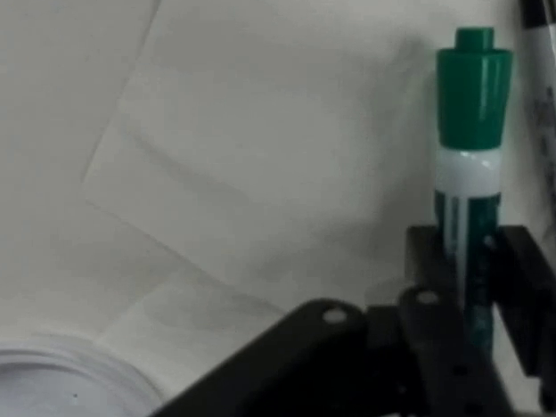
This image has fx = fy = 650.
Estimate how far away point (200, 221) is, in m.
0.194
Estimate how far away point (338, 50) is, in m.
0.177
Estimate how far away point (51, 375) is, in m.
0.207
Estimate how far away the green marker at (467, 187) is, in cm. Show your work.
Physical span ≈ 1.6 cm
Edges: (435, 185), (499, 190)
Apparent span = √((499 - 435)² + (190 - 185)²) = 64 px
Depth = focal length × physical span / apparent span = 650 × 1.6 / 64 = 16.2 cm
